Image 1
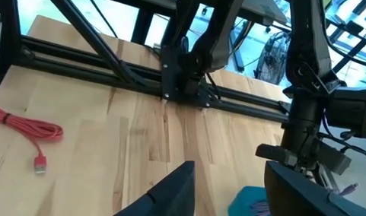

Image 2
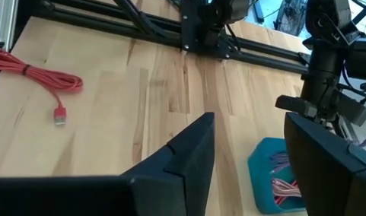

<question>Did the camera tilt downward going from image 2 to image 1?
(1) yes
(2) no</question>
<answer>2</answer>
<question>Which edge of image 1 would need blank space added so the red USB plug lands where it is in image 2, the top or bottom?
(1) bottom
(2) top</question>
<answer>1</answer>
